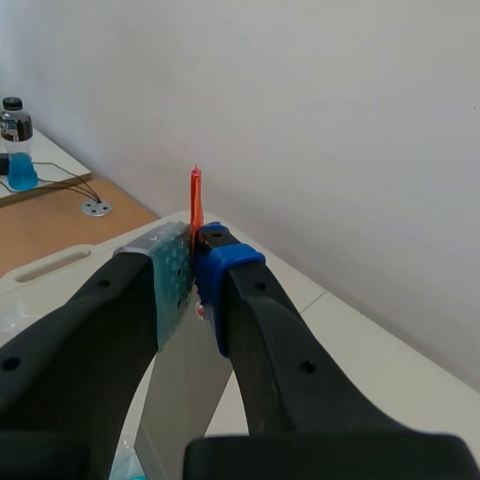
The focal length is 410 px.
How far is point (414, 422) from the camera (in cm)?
45.1
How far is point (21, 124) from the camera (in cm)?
92.2
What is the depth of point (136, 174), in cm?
105.0
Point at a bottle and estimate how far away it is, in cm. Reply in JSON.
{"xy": [15, 120], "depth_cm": 91.2}
